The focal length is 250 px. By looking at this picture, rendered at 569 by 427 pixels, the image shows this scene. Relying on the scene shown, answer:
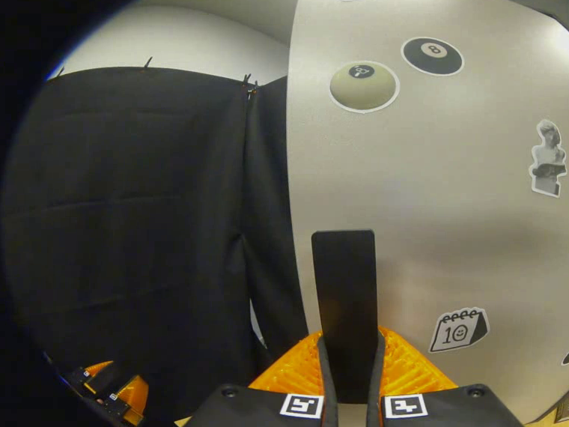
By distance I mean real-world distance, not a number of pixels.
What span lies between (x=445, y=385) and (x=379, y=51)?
253mm

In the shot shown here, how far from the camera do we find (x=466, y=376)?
0.104m

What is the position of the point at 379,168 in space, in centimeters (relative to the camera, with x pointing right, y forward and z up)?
(6.1, 14.5, 3.5)

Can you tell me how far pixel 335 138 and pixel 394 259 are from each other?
0.102m

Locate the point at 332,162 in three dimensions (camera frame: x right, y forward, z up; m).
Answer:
(0.031, 0.159, 0.040)

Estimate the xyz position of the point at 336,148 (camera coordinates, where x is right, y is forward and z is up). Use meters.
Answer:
(0.034, 0.158, 0.052)

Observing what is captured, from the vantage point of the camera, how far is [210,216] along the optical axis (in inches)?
18.28

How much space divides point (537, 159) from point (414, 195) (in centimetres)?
10.6

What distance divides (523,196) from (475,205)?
43 millimetres

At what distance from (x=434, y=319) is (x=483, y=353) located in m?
0.063

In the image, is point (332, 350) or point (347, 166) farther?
point (347, 166)

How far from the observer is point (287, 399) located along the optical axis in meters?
0.062

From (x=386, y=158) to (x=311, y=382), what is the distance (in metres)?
0.152

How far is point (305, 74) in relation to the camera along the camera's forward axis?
6.64 inches

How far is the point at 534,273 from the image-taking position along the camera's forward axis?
0.092 metres

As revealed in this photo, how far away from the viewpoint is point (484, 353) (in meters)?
0.102

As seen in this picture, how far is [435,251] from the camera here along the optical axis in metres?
0.123

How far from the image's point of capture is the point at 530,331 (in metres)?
0.088

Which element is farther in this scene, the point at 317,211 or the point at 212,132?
the point at 212,132

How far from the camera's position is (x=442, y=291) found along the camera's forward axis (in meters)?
0.119

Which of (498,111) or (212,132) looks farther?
(212,132)
